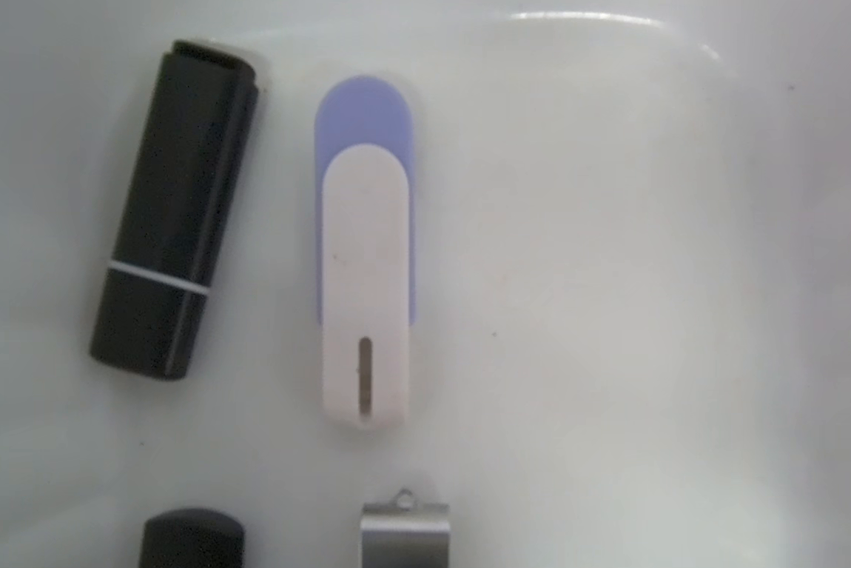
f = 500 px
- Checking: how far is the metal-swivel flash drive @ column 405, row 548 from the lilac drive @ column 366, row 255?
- ~5.0 cm.
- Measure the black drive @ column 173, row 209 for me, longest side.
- ~5.7 cm.
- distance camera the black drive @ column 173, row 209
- ~8.9 cm.
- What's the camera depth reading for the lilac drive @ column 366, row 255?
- ~9.1 cm.
